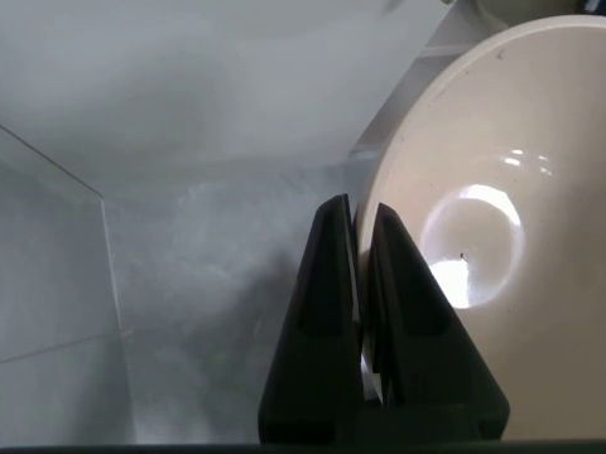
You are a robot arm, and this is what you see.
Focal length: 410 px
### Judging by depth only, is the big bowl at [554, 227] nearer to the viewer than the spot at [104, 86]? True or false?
True

